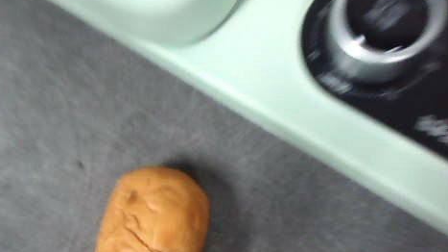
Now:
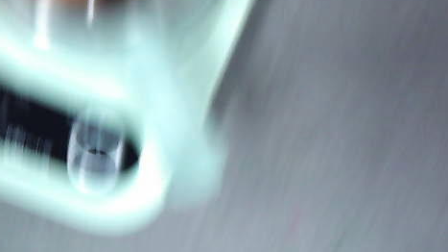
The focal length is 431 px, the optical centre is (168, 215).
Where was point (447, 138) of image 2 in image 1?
out of view
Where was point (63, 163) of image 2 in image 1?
out of view
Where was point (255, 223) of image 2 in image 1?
out of view
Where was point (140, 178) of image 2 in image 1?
out of view
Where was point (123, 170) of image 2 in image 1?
out of view
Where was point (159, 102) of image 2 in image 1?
out of view
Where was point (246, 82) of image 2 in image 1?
out of view
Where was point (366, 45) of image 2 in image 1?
out of view
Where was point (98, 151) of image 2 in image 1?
out of view
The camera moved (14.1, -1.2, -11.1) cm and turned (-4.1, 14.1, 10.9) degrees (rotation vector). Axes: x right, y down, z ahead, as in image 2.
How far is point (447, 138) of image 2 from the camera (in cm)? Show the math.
In image 1: out of view, so can't triangulate
Depth ≈ 33.0 cm
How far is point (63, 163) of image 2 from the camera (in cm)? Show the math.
In image 1: out of view, so can't triangulate
Depth ≈ 27.2 cm
